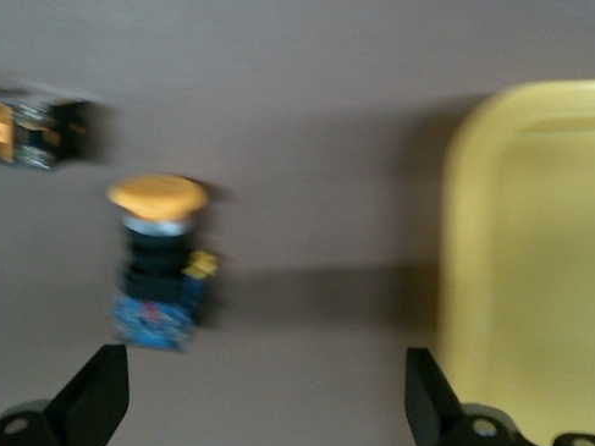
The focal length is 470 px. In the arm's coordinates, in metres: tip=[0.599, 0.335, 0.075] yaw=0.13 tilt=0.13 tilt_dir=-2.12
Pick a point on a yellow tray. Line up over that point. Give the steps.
Yellow tray: at (569, 260)
Where the gripper would land: (292, 273)
Error right in the image: about 0.134 m
Error up in the image: about 0.010 m
Image right, in the arm's axes = (cos(yaw), sin(yaw)) = (cos(0.13), sin(0.13)) = (0.992, 0.130)
Image up, in the arm's axes = (-sin(yaw), cos(yaw)) = (-0.130, 0.992)
Move = error right * image right + error up * image up = 0.134 * (0.992, 0.130) + 0.010 * (-0.130, 0.992) = (0.132, 0.027) m
New position = tip + move = (0.599, 0.335) + (0.132, 0.027) = (0.731, 0.362) m
Distance to move = sqrt(0.132^2 + 0.027^2) = 0.135 m
Lined up before moving (within 0.02 m)? 0.135 >= 0.02, so no
